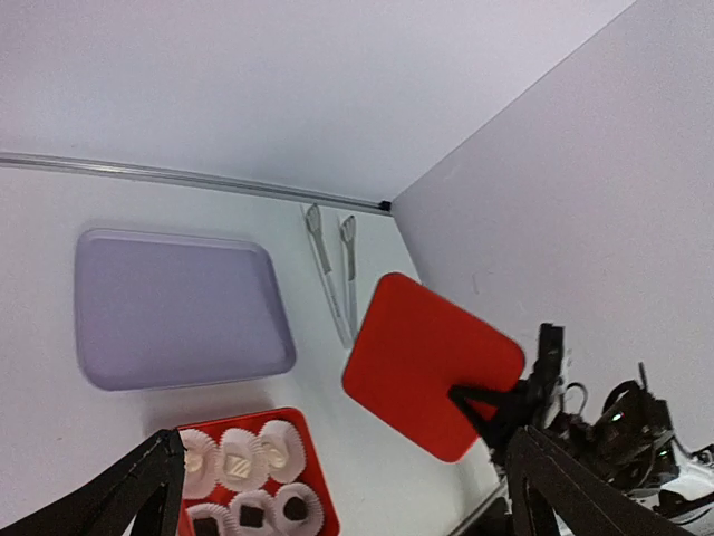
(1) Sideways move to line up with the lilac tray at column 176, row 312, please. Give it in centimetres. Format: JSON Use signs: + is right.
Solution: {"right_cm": -22.7}
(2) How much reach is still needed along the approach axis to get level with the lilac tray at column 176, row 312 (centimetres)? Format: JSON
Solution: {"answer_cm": 33.6}
